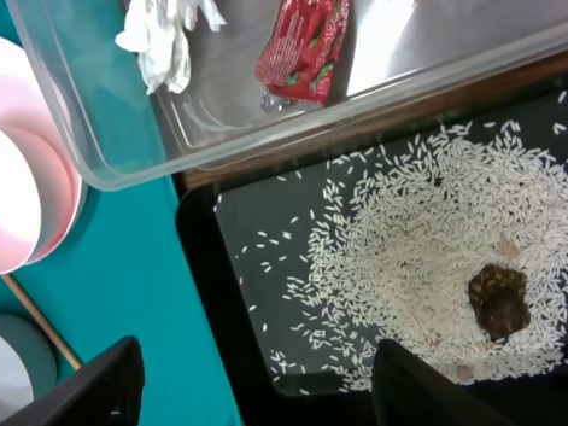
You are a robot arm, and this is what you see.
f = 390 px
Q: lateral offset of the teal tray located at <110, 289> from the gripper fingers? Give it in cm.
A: Around 12.5 cm left.
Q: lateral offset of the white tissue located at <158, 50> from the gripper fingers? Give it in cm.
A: Around 6.1 cm left.
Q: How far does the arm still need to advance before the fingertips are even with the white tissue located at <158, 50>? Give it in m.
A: About 0.188 m along the axis.
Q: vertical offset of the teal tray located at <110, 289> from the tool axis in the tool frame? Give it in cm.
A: The gripper should go 12.4 cm down.
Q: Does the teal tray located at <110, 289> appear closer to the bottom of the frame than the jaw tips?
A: No.
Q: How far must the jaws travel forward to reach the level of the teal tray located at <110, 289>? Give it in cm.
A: Around 20.4 cm to go.
